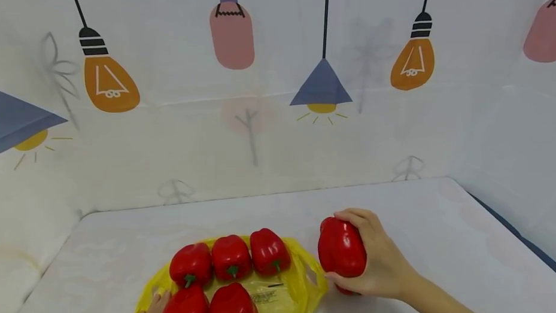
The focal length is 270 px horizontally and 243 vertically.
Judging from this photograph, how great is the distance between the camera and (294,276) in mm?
517

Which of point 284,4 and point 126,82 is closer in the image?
point 284,4

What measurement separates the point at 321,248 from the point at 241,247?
18.9 cm

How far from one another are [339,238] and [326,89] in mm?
337

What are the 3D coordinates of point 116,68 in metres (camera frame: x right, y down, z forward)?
(-0.299, -0.181, 0.507)

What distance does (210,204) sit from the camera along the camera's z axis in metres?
0.737

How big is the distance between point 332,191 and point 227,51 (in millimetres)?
475

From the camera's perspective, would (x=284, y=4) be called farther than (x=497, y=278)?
No

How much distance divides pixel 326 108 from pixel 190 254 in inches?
16.98

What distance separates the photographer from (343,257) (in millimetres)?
388

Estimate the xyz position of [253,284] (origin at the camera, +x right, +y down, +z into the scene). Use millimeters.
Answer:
(-45, 269, 529)

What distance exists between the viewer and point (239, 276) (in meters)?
0.525

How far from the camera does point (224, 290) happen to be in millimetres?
481

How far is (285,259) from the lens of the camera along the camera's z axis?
55.8 cm

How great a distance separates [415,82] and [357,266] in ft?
1.506

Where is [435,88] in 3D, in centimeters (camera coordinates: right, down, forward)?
(35.5, -17.0, 60.4)

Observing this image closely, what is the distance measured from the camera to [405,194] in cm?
71.4

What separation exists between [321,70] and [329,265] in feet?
1.320

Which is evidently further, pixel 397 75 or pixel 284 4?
pixel 397 75

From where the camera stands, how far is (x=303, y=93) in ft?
1.898

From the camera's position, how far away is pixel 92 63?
1.656 ft
